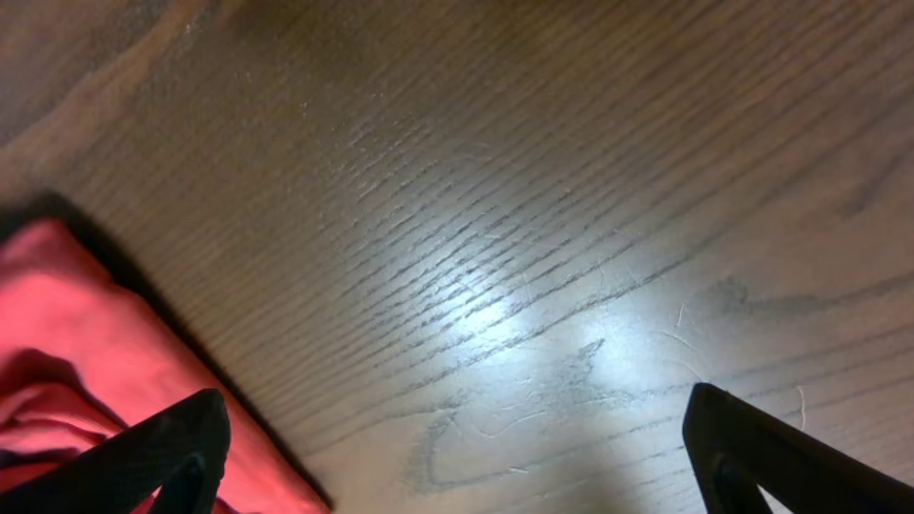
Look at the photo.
Given the gripper's current pointing direction, how far ahead of the fingertips is the red fabric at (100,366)? Use a full sentence. The forward distance from the fingertips along the tool axis to the red fabric is 3.9 inches.
I need to line up with the red fabric. How far sideways? Use a full sentence. Laterally, the red fabric lies away from the gripper tips by 6.5 inches to the left.
